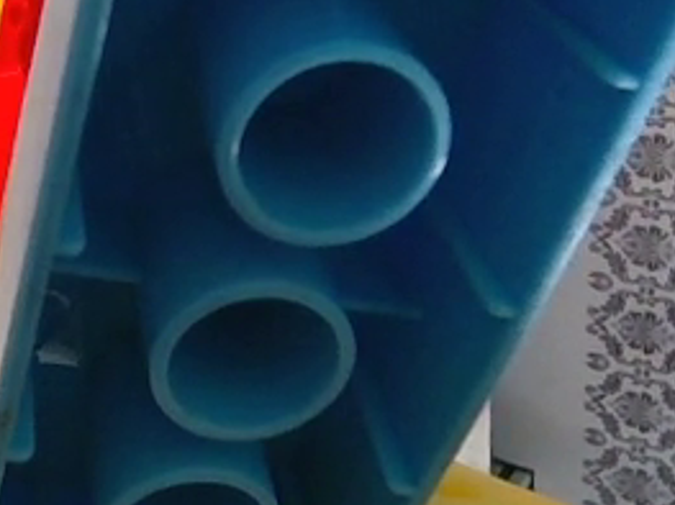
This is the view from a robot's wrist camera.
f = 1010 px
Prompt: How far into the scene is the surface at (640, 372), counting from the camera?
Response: about 71.1 cm

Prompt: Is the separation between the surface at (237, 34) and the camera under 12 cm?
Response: yes

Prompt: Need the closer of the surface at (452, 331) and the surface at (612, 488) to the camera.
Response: the surface at (452, 331)

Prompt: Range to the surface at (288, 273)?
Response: about 6.5 cm

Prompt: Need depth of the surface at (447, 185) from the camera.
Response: about 7.1 cm

